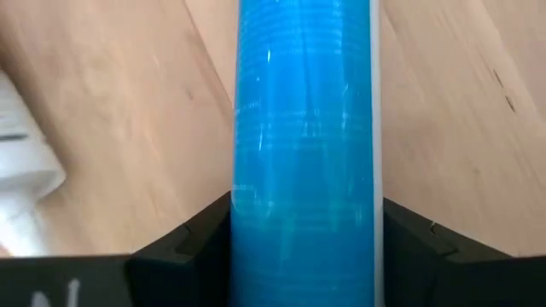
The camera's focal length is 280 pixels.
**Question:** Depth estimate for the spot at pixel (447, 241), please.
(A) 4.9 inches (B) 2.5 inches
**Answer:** B

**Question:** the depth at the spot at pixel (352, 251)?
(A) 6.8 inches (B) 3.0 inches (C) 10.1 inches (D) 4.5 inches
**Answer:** B

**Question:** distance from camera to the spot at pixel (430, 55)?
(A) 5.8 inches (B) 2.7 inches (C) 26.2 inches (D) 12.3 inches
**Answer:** A

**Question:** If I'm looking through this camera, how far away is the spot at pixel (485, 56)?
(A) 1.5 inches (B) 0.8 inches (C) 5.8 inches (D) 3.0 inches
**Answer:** C

